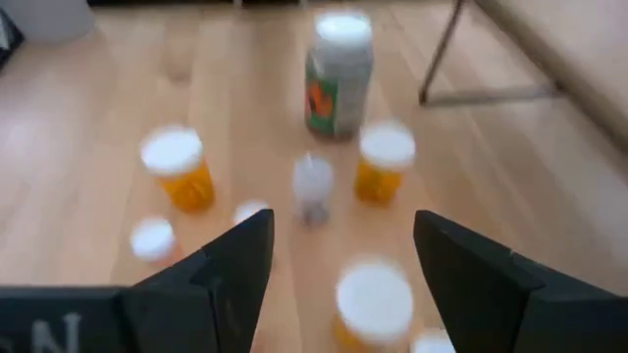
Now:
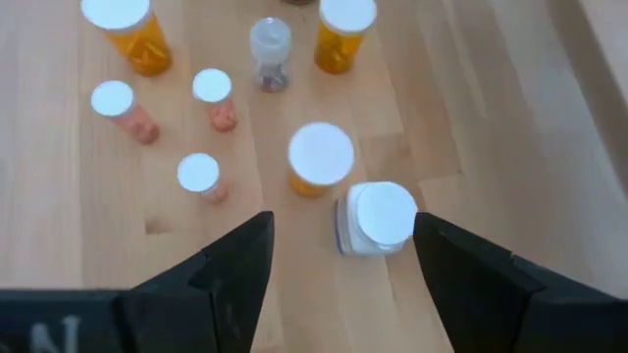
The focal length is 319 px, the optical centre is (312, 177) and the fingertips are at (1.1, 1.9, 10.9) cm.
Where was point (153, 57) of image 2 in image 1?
[197, 197]
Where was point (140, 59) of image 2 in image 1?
[185, 198]
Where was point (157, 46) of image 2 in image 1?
[203, 186]
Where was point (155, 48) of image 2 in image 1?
[201, 188]
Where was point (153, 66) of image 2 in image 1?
[196, 204]
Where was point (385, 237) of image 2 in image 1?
out of view
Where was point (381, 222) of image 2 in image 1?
out of view
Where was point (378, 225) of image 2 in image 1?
out of view
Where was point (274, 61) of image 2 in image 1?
[315, 197]
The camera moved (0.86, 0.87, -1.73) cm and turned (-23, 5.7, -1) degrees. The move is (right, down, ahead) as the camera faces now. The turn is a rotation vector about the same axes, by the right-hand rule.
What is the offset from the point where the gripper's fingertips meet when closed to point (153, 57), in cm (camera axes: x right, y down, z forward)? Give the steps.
Same point in image 1: (197, 197)
Lens distortion: small
Corrected for the turn = (197, 197) rotated by (23, -5.7, 1) degrees = (152, 60)
Parallax in y = 60 - 57 = 3 px, too small to triangulate
Estimated depth ≈ 26.6 cm
Right of the camera ≈ -13.4 cm
Down from the camera ≈ -10.1 cm
Offset = (right, down, depth) - fingertips = (-13.4, -10.1, 26.6) - (1.1, 1.9, 10.9) = (-14.5, -12.0, 15.7) cm
Is that point where the fingertips would close? no
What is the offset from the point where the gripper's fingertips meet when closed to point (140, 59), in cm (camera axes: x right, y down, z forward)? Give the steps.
Same point in image 1: (185, 198)
Lens distortion: small
Corrected for the turn = (185, 198) rotated by (23, -5.7, 1) degrees = (138, 60)
Parallax in x = 138 - 140 = -2 px, too small to triangulate
Estimated depth ≈ 26.0 cm
Right of the camera ≈ -14.2 cm
Down from the camera ≈ -9.7 cm
Offset = (right, down, depth) - fingertips = (-14.2, -9.7, 26.0) - (1.1, 1.9, 10.9) = (-15.3, -11.6, 15.1) cm
Is that point where the fingertips would close? no
